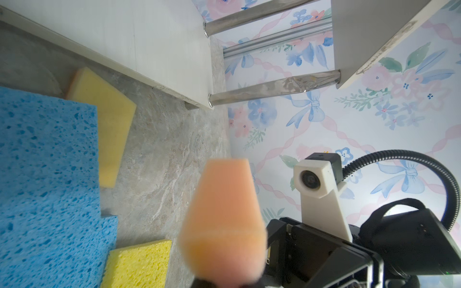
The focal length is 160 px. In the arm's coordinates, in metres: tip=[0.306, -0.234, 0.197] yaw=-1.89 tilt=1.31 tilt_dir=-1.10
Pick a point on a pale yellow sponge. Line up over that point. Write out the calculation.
Pale yellow sponge: at (136, 266)
Spot straight below the gripper: (68, 228)
Gap right in the picture: about 0.099 m
Gap up in the picture: about -0.059 m
Picture right, in the arm's axes = (cos(yaw), sin(yaw)) = (cos(-1.89), sin(-1.89)) = (-0.314, -0.949)
Picture up, in the arm's axes = (-sin(yaw), cos(yaw)) = (0.949, -0.314)
Move = gap right * picture right + gap up * picture up = 0.099 * (-0.314, -0.949) + (-0.059) * (0.949, -0.314) = (-0.087, -0.075) m
Target = tip + move = (0.306, -0.234) + (-0.087, -0.075) = (0.219, -0.309) m
Distance to move = sqrt((-0.087)^2 + (-0.075)^2) = 0.115 m
Lined up before the move (within 0.02 m)? 0.115 >= 0.02, so no
